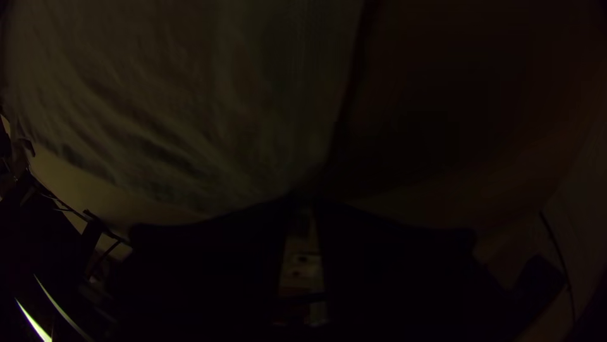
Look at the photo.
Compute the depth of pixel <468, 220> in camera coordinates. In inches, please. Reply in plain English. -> Pixel <468, 220> appears at a camera distance of 5.2in.
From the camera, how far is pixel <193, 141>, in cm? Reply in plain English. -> Seen from the camera, pixel <193, 141> lies at a depth of 9.4cm.
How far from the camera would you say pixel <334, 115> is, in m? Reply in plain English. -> The camera is separated from pixel <334, 115> by 0.084m.
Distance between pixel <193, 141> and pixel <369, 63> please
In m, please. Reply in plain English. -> Between pixel <193, 141> and pixel <369, 63>, the distance is 0.084m.
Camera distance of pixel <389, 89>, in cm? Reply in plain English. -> Along the camera's viewing axis, pixel <389, 89> is 7.6cm out.
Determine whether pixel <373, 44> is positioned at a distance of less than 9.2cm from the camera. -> Yes.
